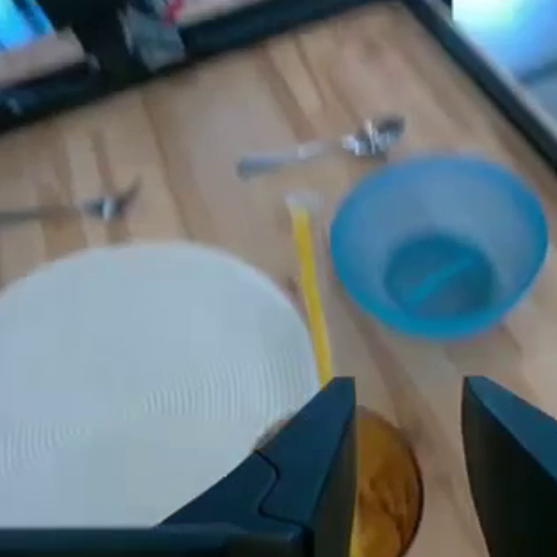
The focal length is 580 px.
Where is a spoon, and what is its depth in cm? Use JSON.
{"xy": [366, 143], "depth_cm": 61.1}
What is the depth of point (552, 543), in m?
0.07
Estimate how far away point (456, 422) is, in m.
0.45
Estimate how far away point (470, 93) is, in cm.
63.9
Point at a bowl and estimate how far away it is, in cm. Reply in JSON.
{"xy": [438, 229], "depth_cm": 54.1}
